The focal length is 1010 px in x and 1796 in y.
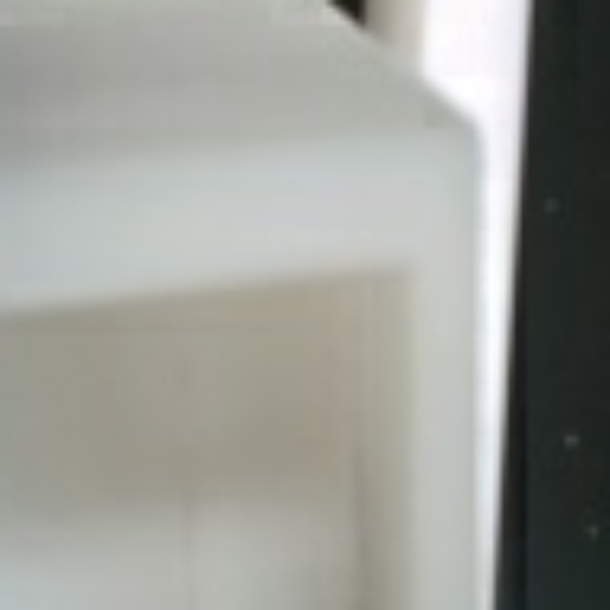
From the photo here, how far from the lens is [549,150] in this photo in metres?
0.211

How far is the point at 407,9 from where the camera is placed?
0.175 m

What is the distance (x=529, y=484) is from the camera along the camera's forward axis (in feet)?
0.717

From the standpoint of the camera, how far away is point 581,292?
0.711 ft

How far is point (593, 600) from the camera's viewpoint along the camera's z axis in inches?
8.93

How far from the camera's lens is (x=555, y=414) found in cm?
21.9

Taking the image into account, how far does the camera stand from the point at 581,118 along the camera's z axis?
0.212m
